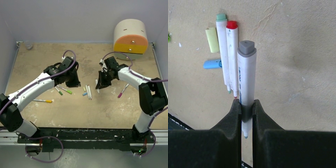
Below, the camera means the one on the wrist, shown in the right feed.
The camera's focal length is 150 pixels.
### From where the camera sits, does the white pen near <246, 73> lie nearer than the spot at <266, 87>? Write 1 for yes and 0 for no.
1

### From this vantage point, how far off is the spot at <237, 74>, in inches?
7.8in

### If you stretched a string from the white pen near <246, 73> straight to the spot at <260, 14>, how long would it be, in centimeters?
8.3cm

